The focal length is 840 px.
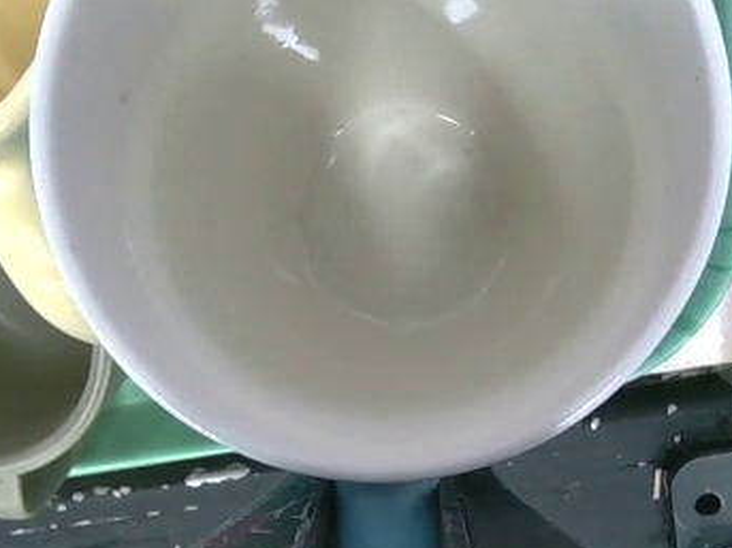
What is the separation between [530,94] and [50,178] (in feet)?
0.234

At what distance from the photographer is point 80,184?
10.4 centimetres

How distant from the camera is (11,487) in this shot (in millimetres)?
185

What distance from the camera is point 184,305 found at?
115mm

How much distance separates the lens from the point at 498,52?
13.1cm

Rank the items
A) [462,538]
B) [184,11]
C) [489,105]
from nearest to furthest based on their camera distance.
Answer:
1. [462,538]
2. [184,11]
3. [489,105]

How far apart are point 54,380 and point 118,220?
10.2cm

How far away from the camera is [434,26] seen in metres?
0.132

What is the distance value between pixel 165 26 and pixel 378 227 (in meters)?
0.047

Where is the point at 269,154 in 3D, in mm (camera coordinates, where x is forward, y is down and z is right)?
(138, -19, -15)

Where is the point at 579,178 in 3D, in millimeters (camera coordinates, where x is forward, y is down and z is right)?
(125, -14, 32)

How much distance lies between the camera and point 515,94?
0.133 metres

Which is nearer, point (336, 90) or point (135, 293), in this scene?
point (135, 293)

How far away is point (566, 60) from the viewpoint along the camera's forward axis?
12.2 centimetres

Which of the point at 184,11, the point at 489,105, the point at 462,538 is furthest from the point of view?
the point at 489,105

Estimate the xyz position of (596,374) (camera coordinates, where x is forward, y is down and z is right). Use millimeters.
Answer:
(97, 12, 27)

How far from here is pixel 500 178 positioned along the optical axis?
0.140 metres

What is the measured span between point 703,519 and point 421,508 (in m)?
0.135

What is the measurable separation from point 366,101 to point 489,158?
0.075 feet

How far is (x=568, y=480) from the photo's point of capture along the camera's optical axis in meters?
0.221

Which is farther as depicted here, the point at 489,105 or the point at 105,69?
the point at 489,105

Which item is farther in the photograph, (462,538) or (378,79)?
(378,79)

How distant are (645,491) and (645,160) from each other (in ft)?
0.449
